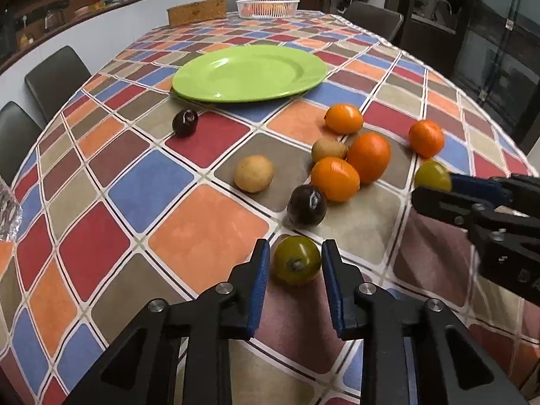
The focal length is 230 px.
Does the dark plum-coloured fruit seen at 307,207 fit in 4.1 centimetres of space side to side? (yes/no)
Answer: Yes
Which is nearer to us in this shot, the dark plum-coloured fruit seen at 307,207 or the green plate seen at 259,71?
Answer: The dark plum-coloured fruit
